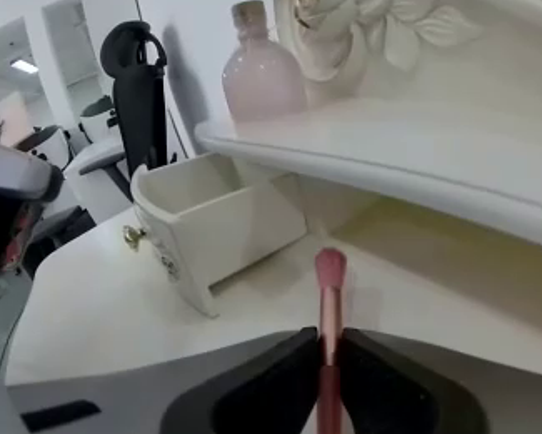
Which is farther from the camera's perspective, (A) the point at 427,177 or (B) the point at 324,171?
(B) the point at 324,171

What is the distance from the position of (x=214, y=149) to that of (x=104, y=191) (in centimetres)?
128.0

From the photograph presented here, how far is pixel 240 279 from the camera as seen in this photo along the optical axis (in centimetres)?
19.5

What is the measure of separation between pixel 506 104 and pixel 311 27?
7.18 inches

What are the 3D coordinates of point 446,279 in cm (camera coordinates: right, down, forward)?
(11.6, 4.4, 14.0)

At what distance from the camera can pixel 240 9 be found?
0.186 meters

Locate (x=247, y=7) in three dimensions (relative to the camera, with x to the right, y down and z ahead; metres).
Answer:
(-0.029, -0.180, 0.184)

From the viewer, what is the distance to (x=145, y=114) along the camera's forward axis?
784mm

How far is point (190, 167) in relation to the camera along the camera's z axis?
27.9 cm

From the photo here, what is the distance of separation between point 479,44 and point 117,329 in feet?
1.098

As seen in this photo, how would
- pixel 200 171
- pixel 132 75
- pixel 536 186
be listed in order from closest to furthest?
pixel 536 186, pixel 200 171, pixel 132 75

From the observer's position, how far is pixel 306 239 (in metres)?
0.214

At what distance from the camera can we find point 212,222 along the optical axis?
16.4 centimetres

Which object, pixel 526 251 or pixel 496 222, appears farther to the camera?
pixel 526 251

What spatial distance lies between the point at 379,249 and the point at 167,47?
102.9 cm

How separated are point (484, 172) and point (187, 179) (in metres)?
0.271

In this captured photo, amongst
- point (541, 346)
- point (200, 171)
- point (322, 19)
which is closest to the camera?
point (541, 346)

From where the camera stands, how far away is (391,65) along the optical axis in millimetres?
171

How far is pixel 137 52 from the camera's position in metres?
0.718

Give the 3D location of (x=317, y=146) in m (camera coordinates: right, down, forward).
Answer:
(0.024, -0.037, 0.127)

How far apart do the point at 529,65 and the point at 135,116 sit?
2.864 ft

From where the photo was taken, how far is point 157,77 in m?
0.795

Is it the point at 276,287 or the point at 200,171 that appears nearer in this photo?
the point at 276,287
